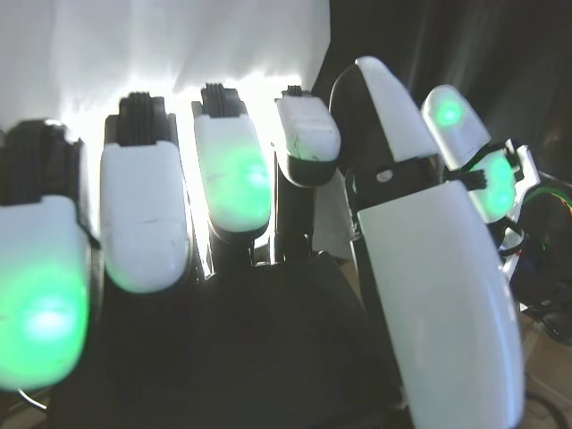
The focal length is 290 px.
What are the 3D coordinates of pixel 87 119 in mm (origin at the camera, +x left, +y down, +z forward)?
(238, -122, 324)

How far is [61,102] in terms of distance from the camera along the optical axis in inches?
11.88

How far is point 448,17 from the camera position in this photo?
441 mm

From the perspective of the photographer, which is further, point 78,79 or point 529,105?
point 529,105

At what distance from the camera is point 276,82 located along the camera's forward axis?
461 mm

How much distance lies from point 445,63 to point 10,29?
0.588 meters

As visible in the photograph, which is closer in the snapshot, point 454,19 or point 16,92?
point 16,92

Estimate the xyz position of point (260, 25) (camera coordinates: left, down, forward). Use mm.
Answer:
(40, -280, 393)

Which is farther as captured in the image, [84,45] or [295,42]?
[295,42]

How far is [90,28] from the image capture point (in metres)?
0.287

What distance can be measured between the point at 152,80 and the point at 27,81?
12.6cm

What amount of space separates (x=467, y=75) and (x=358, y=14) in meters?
0.213

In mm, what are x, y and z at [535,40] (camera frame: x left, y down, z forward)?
(-377, -278, 408)

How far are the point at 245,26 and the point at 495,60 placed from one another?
0.402 meters

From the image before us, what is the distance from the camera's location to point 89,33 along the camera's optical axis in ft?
0.949

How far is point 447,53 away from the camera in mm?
467

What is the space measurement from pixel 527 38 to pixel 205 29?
479 mm

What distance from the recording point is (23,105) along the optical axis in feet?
0.930

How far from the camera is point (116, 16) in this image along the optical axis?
0.968ft

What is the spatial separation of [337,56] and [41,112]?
0.452m

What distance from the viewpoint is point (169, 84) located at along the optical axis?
14.35 inches
